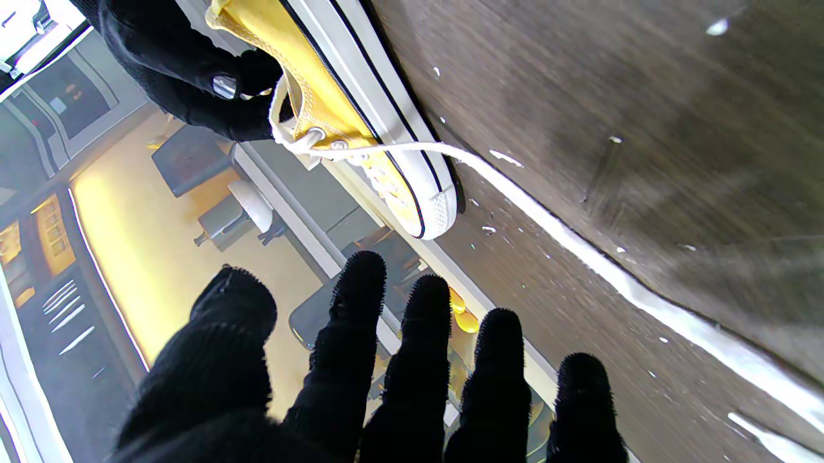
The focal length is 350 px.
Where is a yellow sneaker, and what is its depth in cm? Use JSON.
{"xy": [353, 105], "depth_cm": 20.0}
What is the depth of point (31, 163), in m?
0.810
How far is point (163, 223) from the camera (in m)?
0.700
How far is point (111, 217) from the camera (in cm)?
72.5
